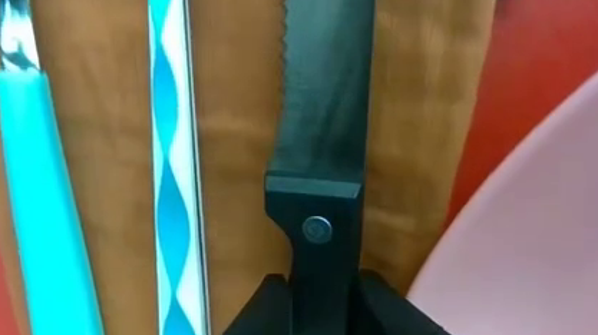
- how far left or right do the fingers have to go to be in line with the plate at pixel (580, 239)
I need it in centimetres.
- Just about 5.4 centimetres right.
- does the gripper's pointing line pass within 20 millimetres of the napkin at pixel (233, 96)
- nope
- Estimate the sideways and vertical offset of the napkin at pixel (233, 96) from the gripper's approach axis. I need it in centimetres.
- It's 1.9 centimetres left and 4.4 centimetres up in the gripper's frame.
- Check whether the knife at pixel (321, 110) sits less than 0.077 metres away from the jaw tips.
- yep
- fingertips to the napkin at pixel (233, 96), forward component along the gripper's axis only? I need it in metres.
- 0.006 metres ahead.
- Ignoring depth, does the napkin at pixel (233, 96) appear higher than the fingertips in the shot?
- Yep.
